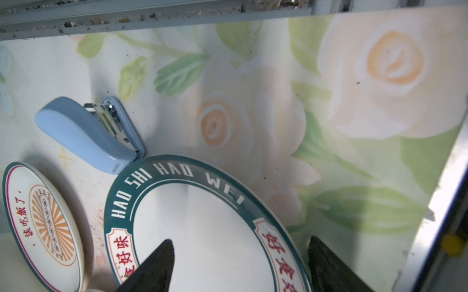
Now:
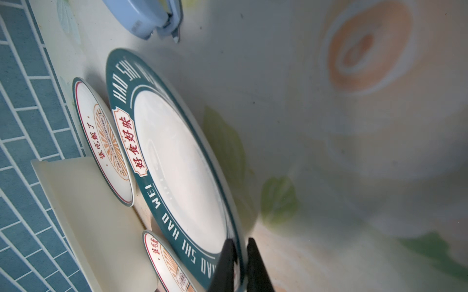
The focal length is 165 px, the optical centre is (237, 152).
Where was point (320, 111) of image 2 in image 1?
[203, 157]
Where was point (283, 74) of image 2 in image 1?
[182, 139]
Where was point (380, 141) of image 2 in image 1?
[230, 168]
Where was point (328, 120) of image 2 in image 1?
[207, 161]
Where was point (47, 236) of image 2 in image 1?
out of view
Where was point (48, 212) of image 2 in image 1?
out of view
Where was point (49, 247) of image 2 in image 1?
out of view
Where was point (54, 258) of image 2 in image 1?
out of view
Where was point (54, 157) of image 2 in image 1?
out of view
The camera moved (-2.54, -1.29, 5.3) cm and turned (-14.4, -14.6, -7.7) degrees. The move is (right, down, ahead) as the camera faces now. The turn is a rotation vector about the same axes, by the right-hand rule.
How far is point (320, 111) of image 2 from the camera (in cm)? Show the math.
Match in image 1: (203, 157)
Lens distortion: small
Corrected for the turn = (203, 157) rotated by (14.4, 14.6, 7.7) degrees = (248, 113)
Parallax in x = 248 − 320 = -72 px
Pixels from centre = 248 − 237 = 11 px
Depth = (focal length × move right − pixels from centre × move ahead) ÷ parallax = (165 × (-2.54) − 11 × 5.3) ÷ (-72) = (-419.1 − 58.3) ÷ (-72) = -477.4 ÷ (-72) = 6.6 cm
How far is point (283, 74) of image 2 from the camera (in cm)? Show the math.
Match in image 1: (182, 139)
Lens distortion: small, but non-square pixels can throw off triangulation
Estimated depth ≈ 7.0 cm
